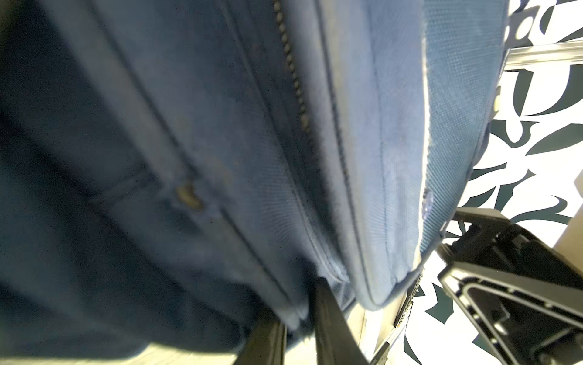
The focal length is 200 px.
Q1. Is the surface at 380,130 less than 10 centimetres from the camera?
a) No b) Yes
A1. b

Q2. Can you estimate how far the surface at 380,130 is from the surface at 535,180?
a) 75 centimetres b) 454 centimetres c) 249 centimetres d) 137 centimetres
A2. a

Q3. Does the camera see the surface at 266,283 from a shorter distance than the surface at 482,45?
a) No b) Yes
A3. b

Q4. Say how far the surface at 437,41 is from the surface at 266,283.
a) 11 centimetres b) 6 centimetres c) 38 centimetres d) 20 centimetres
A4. a

